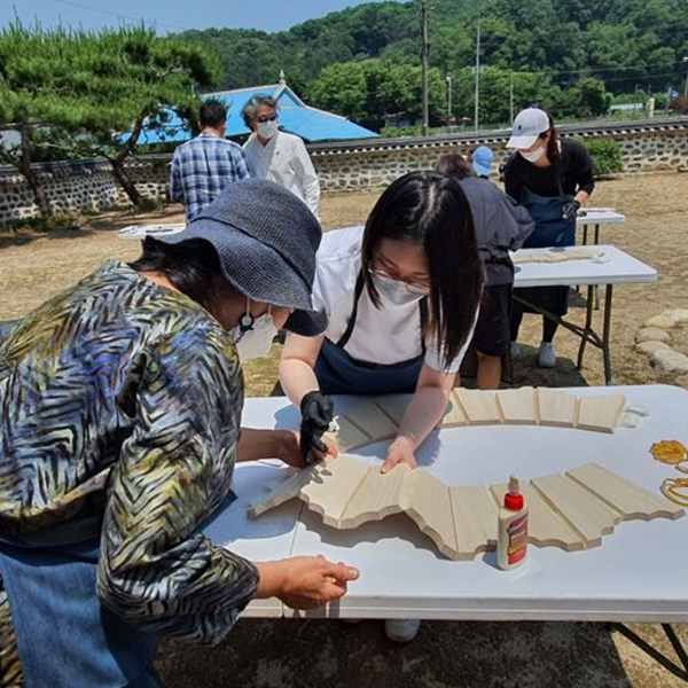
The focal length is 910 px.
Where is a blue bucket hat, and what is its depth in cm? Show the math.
Pixel: (264, 247)
Edges: (220, 193), (326, 327)
Span in pixels = √((326 − 220)² + (327 − 193)²) = 171 px
Actual span ≈ 30.4 cm
Distance from the camera = focal length × actual span ÷ span in pixels = 910 × 30.4 ÷ 171 = 161.8 cm
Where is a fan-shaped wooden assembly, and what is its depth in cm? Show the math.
Pixel: (469, 507)
Edges: (256, 503), (682, 514)
Span in pixels = √((682 − 256)² + (514 − 503)²) = 426 px
Actual span ≈ 93.2 cm
Distance from the camera = focal length × actual span ÷ span in pixels = 910 × 93.2 ÷ 426 = 199.1 cm
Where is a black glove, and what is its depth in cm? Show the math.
Pixel: (314, 423)
Edges: (309, 462), (320, 392)
Span in pixels = √((320 − 309)² + (462 − 392)²) = 71 px
Actual span ≈ 16.8 cm
Distance from the camera = focal length × actual span ÷ span in pixels = 910 × 16.8 ÷ 71 = 215.3 cm
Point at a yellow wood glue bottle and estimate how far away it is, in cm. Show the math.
Pixel: (511, 529)
Edges: (509, 568), (515, 477)
Span in pixels = √((515 − 509)² + (568 − 477)²) = 91 px
Actual span ≈ 18.2 cm
Distance from the camera = focal length × actual span ÷ span in pixels = 910 × 18.2 ÷ 91 = 182.0 cm
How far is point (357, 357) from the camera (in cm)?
257.6
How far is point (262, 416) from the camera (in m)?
2.58
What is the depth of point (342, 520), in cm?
195.5
